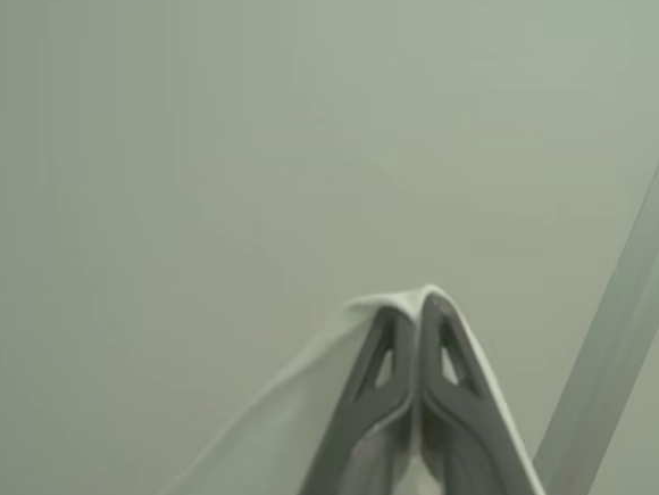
Between the spot at (590, 327) and the spot at (34, 304), the nearer to the camera turns out to be the spot at (34, 304).
Between the spot at (594, 427) and the spot at (164, 142), the nearer to the camera turns out to be the spot at (164, 142).
From the viewpoint of this photo, the spot at (594, 81) is 46 cm away.
The estimated depth of the spot at (524, 250) from the camera is 47 cm.
In this image, the depth of the spot at (308, 110) is roughly 43 cm.
